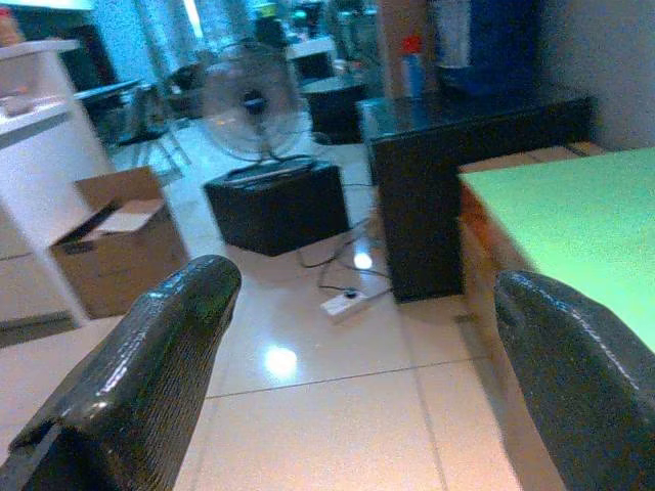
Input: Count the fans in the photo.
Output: One fan
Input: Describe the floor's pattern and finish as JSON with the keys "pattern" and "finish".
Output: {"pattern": "large tiles with thin dark seams", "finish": "glossy"}
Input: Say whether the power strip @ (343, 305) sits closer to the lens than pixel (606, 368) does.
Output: No
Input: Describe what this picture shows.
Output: A gripper's two dark fingers frame a room with a shiny tiled floor, a fan on a black box, an open cardboard box, a power strip with cables and a bright green surface on the right.
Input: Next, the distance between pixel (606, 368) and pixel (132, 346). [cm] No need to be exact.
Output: 7 centimeters
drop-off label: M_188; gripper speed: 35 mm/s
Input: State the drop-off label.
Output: M_188
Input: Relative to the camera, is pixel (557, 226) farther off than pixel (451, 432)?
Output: No
